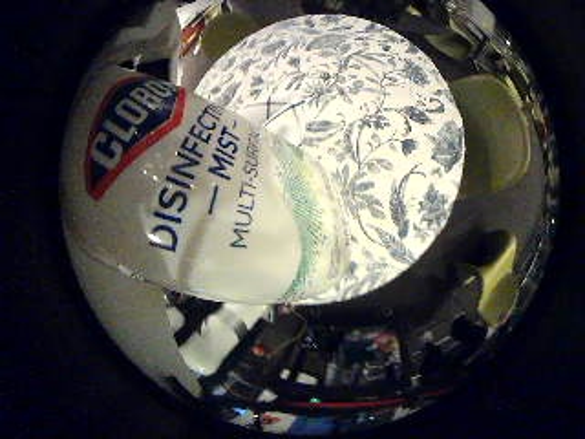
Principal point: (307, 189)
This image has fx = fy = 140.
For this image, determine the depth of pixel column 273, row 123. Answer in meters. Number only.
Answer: 0.182
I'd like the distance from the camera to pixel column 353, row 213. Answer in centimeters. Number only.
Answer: 24.3
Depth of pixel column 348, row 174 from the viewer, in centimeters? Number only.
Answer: 24.8
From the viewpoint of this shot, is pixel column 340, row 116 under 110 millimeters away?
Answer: No
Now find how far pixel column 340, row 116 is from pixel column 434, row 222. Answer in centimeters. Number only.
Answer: 27.9
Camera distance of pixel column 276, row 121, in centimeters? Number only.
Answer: 18.1
